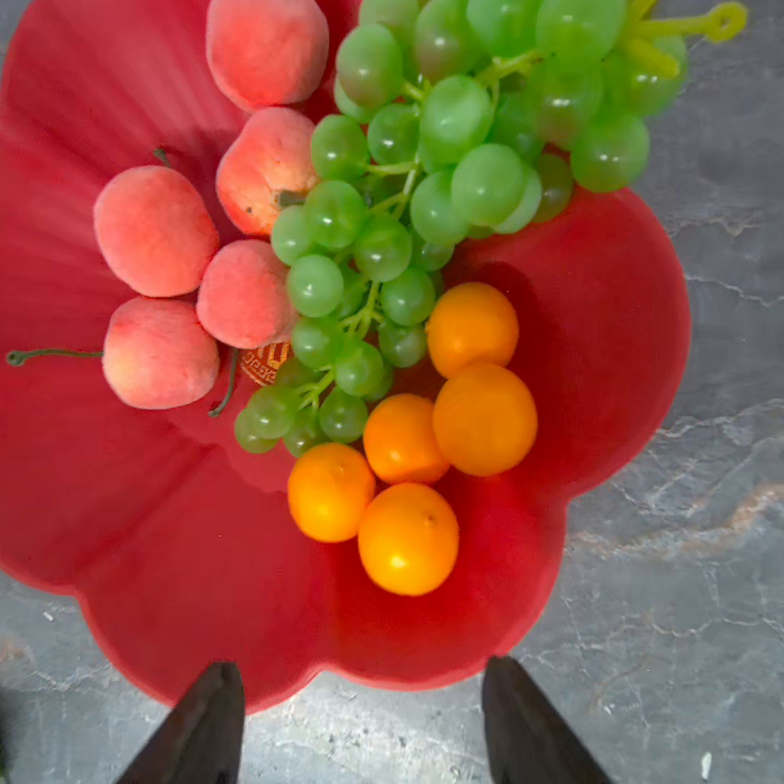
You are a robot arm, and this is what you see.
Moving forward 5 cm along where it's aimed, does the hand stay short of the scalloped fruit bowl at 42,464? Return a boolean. true
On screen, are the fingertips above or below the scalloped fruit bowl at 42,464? below
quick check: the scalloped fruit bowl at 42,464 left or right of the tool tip left
